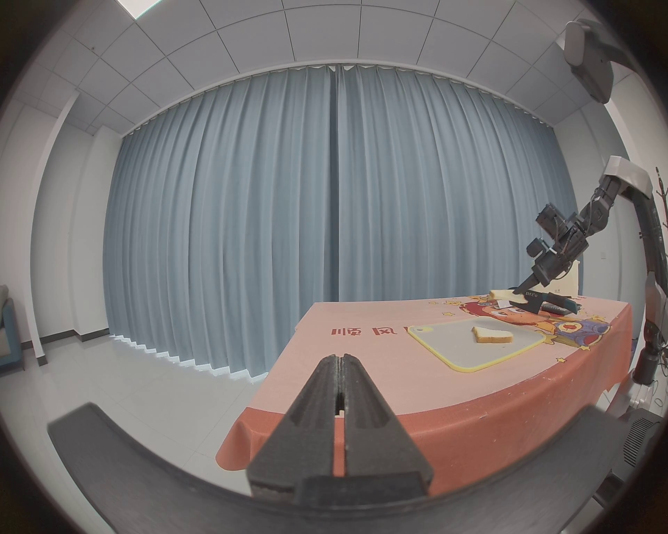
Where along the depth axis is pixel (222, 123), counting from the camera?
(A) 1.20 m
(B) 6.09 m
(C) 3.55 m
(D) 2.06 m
A
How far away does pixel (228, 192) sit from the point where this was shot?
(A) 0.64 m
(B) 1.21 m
B
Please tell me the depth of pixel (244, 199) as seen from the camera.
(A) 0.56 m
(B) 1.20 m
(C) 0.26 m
B
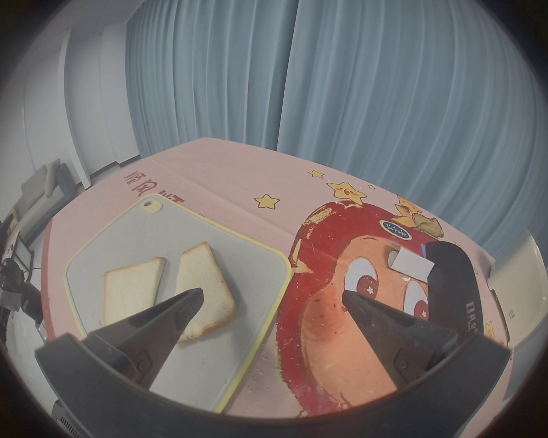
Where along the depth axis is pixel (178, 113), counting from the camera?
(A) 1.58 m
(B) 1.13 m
B
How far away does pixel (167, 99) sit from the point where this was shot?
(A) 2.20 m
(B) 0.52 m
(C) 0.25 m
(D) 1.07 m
D
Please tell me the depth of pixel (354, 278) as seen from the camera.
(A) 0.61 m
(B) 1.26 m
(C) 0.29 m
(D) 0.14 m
D
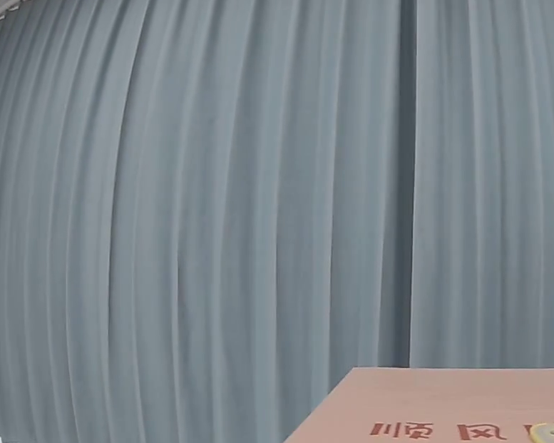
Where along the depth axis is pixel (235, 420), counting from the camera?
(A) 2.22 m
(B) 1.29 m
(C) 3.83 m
B
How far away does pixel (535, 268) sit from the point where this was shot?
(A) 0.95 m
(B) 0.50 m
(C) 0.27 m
A
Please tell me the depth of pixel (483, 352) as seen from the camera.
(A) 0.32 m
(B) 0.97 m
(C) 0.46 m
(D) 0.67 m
B
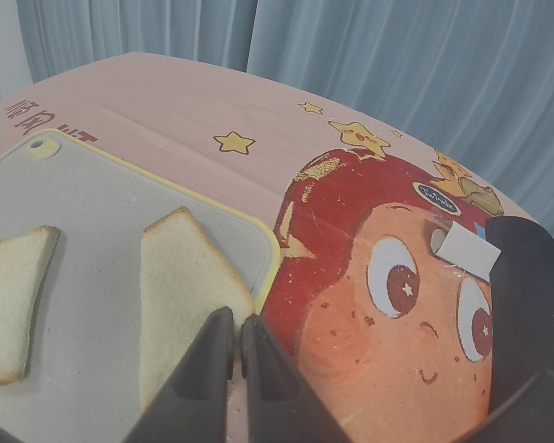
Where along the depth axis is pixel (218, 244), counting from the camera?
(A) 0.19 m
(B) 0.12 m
B
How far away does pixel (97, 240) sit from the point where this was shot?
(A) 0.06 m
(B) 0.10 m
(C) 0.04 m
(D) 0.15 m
B
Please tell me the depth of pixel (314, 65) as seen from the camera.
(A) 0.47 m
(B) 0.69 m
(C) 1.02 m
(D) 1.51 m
B
